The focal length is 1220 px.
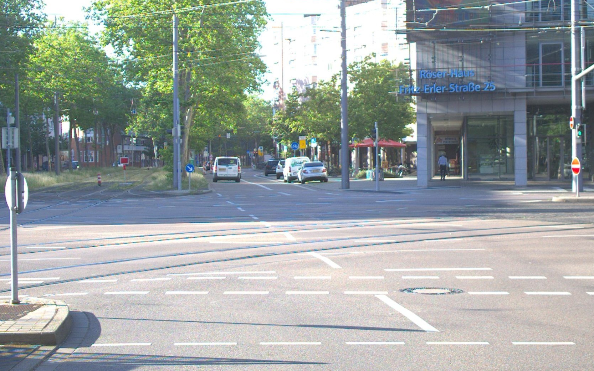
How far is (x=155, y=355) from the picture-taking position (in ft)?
31.9

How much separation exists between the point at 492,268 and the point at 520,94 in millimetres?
46664

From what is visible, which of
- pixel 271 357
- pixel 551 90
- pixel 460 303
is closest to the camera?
pixel 271 357

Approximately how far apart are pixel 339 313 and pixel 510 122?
2252 inches

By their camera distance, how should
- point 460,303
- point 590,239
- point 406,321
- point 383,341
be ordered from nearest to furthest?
point 383,341, point 406,321, point 460,303, point 590,239

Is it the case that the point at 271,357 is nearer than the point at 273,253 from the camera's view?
Yes

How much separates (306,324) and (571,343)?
258 cm

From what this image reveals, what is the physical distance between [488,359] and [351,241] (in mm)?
13788

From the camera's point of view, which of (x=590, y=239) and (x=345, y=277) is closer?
(x=345, y=277)

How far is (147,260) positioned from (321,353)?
9.99 meters

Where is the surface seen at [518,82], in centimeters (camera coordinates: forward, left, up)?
(6289, -1141, 525)

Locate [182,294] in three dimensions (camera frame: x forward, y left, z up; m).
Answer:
(14.15, 1.32, -1.25)

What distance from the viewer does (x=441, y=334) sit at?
11.1 meters

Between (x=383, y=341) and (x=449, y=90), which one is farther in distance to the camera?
(x=449, y=90)

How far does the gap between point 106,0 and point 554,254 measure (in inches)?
2158

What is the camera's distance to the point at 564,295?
1402cm

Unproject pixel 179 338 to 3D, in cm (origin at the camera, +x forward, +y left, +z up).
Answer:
(1084, 105, -135)

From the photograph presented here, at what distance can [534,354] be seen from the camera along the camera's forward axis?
9.95 metres

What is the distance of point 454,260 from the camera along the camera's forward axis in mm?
18676

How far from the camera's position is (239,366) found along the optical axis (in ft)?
30.2

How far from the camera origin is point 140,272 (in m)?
17.6

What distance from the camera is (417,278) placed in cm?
1594

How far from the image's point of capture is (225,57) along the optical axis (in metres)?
78.1
